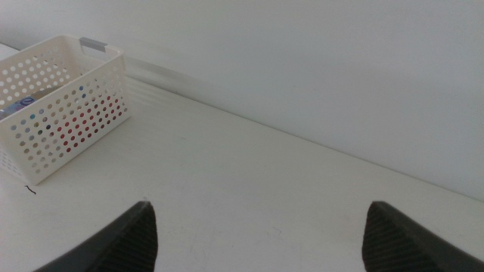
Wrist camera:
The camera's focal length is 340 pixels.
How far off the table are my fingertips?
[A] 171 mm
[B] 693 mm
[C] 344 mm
C
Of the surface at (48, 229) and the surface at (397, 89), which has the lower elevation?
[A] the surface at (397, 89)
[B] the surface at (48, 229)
B
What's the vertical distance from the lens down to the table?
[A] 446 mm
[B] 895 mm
A
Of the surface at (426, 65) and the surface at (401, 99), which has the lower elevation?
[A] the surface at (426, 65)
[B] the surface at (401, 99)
B
